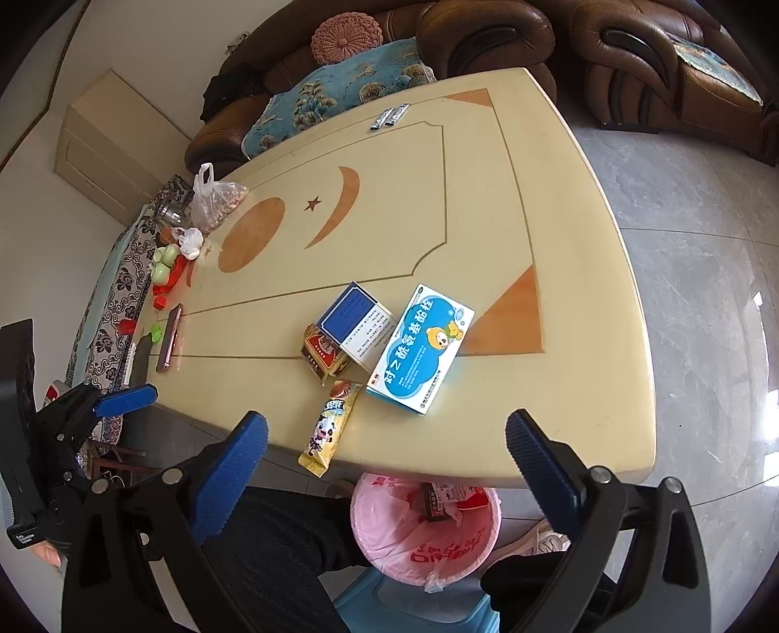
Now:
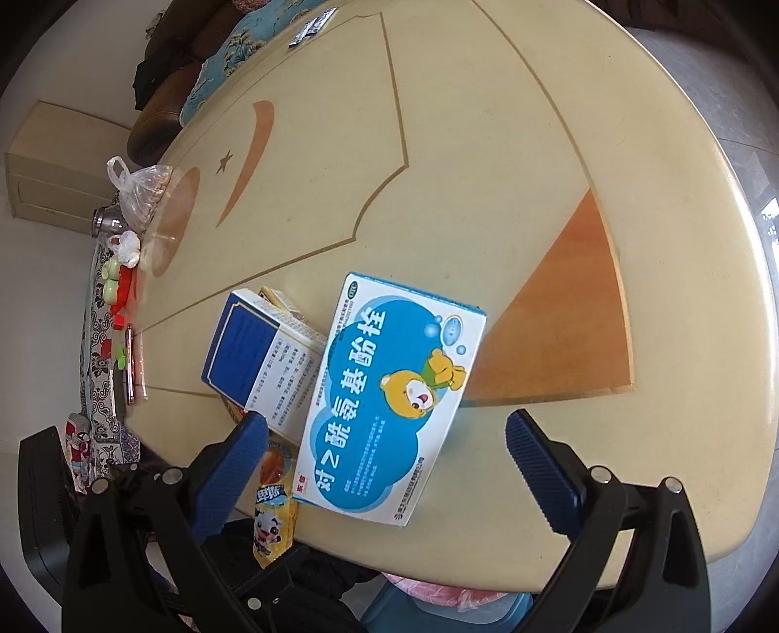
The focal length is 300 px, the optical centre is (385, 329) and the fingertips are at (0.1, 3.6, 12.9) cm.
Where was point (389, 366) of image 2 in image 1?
[431, 324]
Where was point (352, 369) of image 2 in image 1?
[414, 322]
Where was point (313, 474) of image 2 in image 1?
[384, 373]
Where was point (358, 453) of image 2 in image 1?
[410, 362]
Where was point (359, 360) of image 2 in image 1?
[418, 319]
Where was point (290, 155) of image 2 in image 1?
[373, 217]
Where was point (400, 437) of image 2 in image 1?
[431, 357]
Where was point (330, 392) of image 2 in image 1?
[402, 331]
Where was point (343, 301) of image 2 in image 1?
[416, 294]
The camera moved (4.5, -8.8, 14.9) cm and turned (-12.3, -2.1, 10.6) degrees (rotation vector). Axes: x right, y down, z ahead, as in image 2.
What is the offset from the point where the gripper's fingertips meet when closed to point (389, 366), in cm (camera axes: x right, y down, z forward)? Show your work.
In image 1: (431, 324)
Lens distortion: small
Corrected for the turn = (431, 324) rotated by (12.3, 2.1, -10.6) degrees = (436, 249)
Parallax in y = 249 - 366 = -117 px
Pixels from centre = 249 - 329 = -80 px
Depth = (focal length * move down - pixels from centre * move ahead) / parallax = (300 * (-8.8) - (-80) * 14.9) / (-117) = (-2640 - (-1192)) / (-117) = -1448 / (-117) = 12.4 cm
Right of the camera = (x - centre x) * depth / focal length = (389 - 385) * 12.4 / 300 = 0.2 cm
Down from the camera = (y - centre y) * depth / focal length = (366 - 329) * 12.4 / 300 = 1.5 cm
From the fingertips = (right, down, depth) - fingertips = (0.2, 1.5, 12.4) - (0.1, 3.6, 12.9) = (0.1, -2.1, -0.5) cm
If I closed now, would that point be between the fingertips? no
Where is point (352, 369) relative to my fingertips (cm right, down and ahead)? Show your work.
In image 1: (414, 322)
Lens distortion: small
Corrected for the turn = (414, 322) rotated by (12.3, 2.1, -10.6) degrees = (418, 250)
Parallax in y = 250 - 369 = -119 px
Pixels from centre = 250 - 329 = -79 px
Depth = (focal length * move down - pixels from centre * move ahead) / parallax = (300 * (-8.8) - (-79) * 14.9) / (-119) = (-2640 - (-1177.1)) / (-119) = -1462.9 / (-119) = 12.3 cm
Right of the camera = (x - centre x) * depth / focal length = (352 - 385) * 12.3 / 300 = -1.4 cm
Down from the camera = (y - centre y) * depth / focal length = (369 - 329) * 12.3 / 300 = 1.6 cm
From the fingertips = (right, down, depth) - fingertips = (-1.4, 1.6, 12.3) - (0.1, 3.6, 12.9) = (-1.5, -2.0, -0.6) cm
If I closed now, would that point be between the fingertips? no
